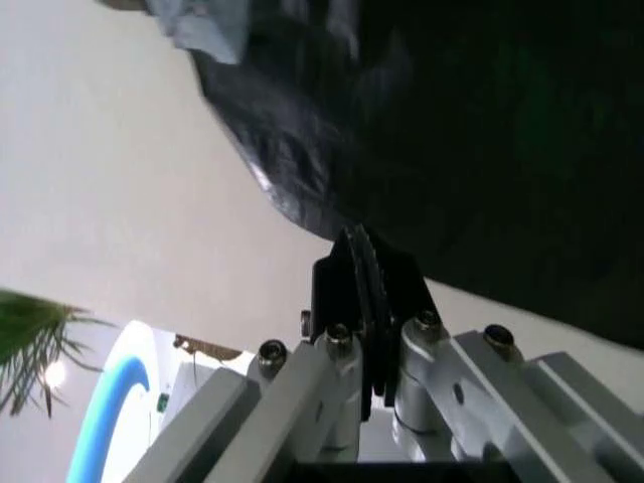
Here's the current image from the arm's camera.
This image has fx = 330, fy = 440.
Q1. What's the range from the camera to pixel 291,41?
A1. 20 cm.

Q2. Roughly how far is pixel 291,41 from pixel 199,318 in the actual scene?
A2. 46 cm.

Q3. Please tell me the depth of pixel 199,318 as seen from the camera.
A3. 57 cm.

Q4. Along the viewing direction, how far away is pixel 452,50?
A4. 18 cm.

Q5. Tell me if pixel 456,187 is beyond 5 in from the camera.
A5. Yes.

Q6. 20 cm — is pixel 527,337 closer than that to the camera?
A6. No.

